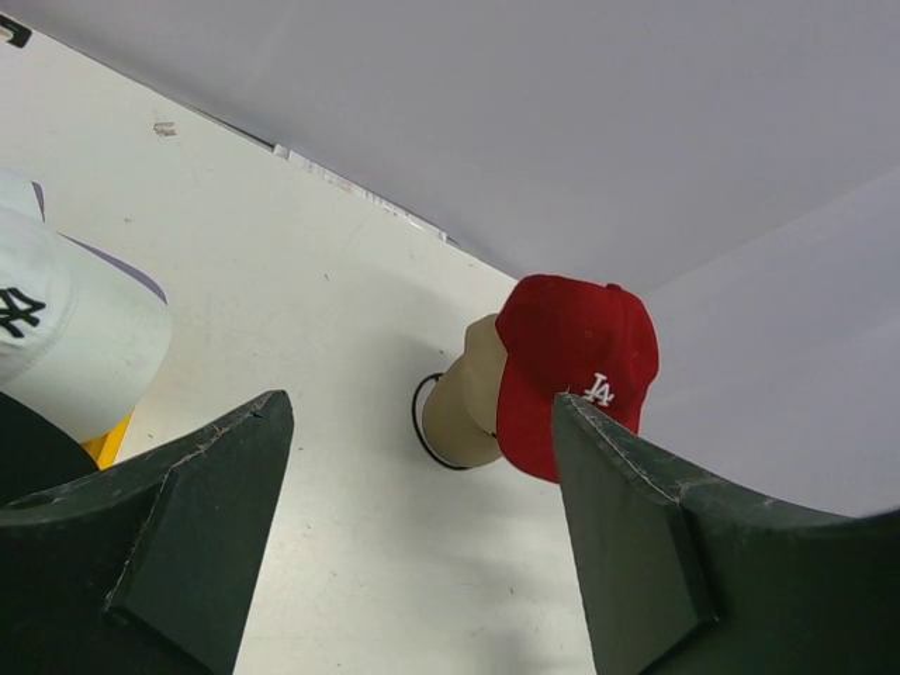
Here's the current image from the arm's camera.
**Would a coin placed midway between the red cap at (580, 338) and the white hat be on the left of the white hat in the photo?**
no

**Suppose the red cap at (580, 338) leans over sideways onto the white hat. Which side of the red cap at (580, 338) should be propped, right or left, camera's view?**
left

